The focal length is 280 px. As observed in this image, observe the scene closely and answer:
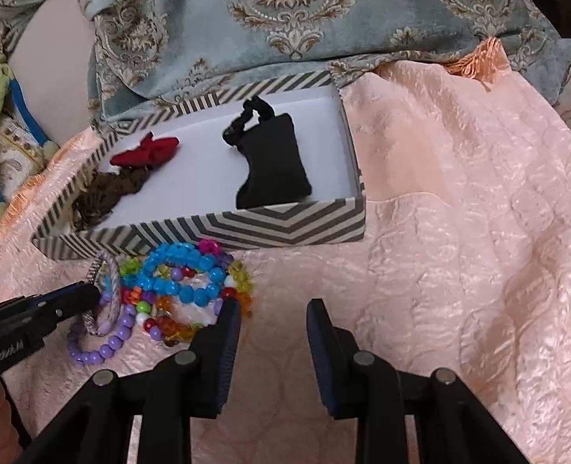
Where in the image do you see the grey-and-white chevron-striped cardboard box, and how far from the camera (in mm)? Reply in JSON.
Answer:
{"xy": [283, 227], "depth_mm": 154}

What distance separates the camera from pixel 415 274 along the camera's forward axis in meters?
0.136

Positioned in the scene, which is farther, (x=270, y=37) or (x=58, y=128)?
(x=58, y=128)

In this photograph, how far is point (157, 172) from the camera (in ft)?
0.910

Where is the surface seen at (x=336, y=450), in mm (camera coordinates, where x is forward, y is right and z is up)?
(86, 23, -91)

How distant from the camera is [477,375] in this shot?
8.4cm

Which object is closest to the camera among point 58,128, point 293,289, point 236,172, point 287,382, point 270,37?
point 287,382

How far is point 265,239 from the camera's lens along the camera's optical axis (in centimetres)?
16.5

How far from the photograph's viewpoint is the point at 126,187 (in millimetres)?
254

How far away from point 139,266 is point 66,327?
90 millimetres

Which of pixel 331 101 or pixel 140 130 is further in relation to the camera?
pixel 140 130

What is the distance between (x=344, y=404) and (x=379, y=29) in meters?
0.428

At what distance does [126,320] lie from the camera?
14.9 centimetres

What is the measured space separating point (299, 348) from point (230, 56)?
0.424 meters

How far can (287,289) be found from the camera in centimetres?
15.0

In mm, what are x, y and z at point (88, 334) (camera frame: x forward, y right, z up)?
(154, -144, -75)

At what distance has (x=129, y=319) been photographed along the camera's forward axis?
15.0cm

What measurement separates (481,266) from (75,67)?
0.848 m
